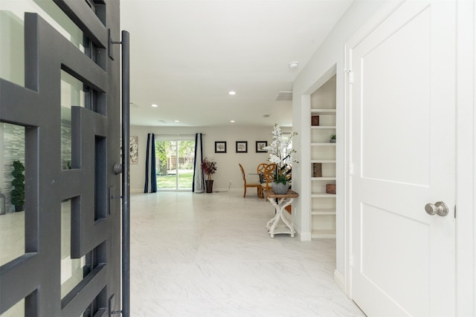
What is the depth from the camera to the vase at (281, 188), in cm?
360.7
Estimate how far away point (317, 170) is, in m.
3.732
